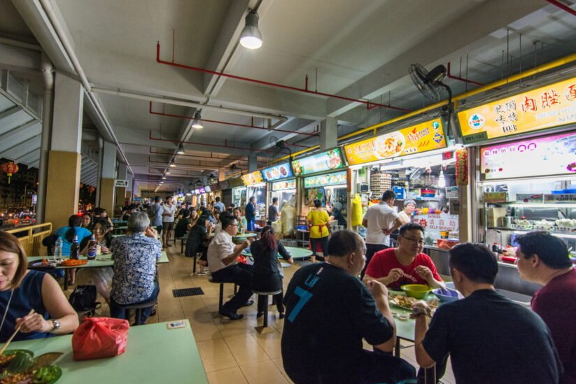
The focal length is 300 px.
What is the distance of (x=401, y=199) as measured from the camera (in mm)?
7211

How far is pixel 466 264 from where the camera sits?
1539mm

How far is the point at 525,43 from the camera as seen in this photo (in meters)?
4.83

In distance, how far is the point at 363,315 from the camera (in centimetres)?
157

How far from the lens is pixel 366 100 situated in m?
6.65

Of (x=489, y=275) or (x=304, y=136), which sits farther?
(x=304, y=136)

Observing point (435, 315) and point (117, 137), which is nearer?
point (435, 315)

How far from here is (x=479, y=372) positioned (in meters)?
1.28

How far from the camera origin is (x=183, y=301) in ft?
15.6

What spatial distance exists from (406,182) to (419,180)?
1.14ft

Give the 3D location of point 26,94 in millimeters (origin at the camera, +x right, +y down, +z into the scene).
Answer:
(-6370, -2374, 7271)

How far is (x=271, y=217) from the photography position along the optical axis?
34.7 ft

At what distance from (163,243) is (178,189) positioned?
30.0m

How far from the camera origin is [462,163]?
4.83m

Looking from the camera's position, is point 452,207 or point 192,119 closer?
point 452,207

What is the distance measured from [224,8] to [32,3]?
2.36 m

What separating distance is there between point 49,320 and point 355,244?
179cm

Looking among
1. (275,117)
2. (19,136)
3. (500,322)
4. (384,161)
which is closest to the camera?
(500,322)

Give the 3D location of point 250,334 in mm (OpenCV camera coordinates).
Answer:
(-466, 1757, 3675)

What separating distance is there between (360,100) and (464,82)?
2.23 metres

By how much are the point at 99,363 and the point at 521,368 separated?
1.85m

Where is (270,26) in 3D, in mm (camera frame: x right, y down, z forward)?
(-278, -2618, 4749)

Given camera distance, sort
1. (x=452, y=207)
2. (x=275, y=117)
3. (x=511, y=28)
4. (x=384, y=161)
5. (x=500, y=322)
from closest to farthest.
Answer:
(x=500, y=322) < (x=511, y=28) < (x=452, y=207) < (x=384, y=161) < (x=275, y=117)
